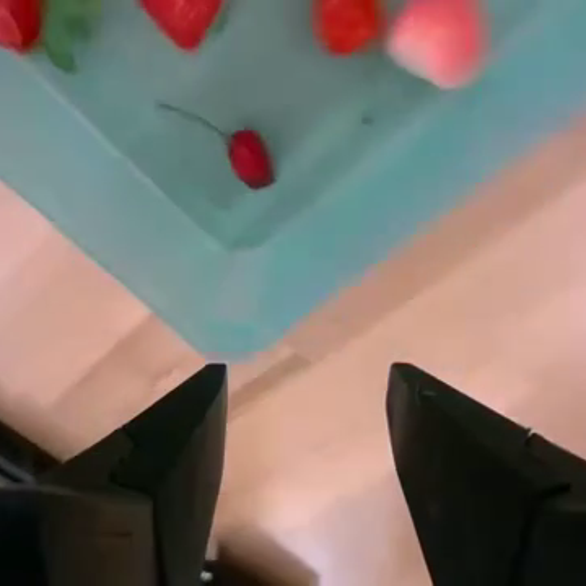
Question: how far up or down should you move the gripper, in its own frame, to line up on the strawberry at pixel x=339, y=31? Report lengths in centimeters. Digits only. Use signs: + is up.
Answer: 8.2

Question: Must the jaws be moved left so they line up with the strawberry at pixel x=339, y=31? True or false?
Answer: false

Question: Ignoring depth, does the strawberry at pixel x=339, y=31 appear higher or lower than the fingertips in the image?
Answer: higher

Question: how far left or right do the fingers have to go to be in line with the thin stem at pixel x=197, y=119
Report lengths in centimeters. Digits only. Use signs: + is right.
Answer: -3.7

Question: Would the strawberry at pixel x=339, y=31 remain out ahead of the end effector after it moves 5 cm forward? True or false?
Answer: true

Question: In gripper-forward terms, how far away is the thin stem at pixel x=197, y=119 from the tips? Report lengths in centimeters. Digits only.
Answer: 13.1

